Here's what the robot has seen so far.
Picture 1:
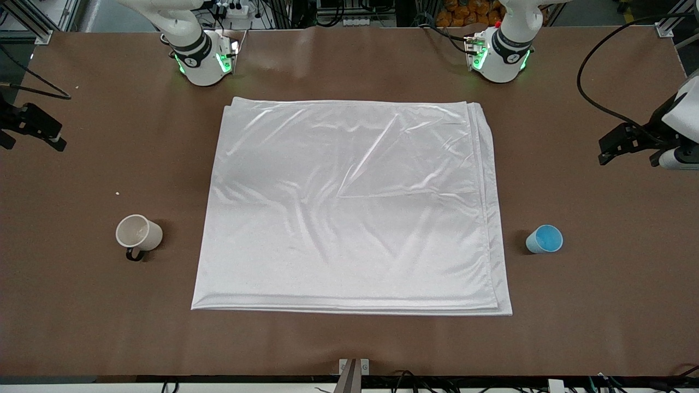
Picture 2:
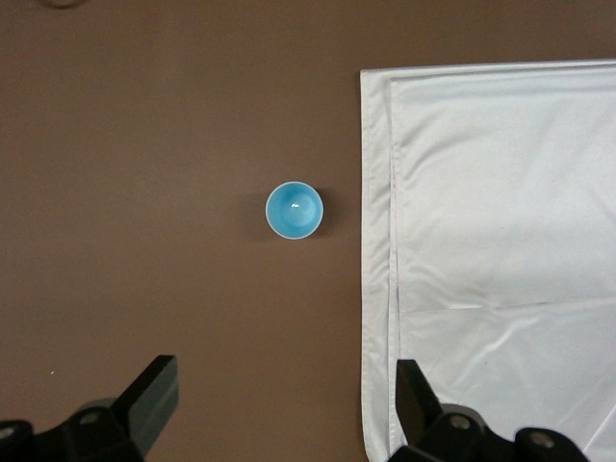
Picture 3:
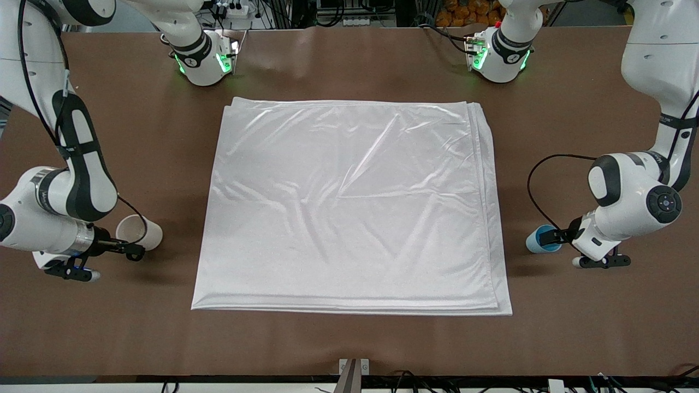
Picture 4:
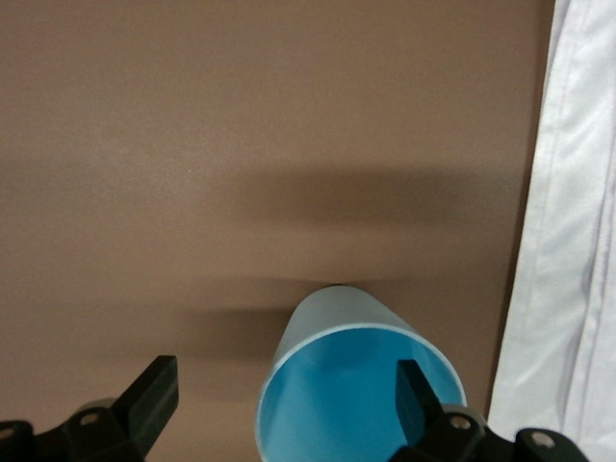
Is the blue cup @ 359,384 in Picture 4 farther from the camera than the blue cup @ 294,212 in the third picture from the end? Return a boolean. false
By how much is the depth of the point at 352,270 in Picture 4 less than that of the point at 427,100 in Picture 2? 13.7 inches
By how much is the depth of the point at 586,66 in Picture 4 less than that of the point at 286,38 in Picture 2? 14.5 inches
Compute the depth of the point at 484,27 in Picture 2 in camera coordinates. 21.5 inches
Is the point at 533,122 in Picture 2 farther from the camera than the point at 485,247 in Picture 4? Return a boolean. true
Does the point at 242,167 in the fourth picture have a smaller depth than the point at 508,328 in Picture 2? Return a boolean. true
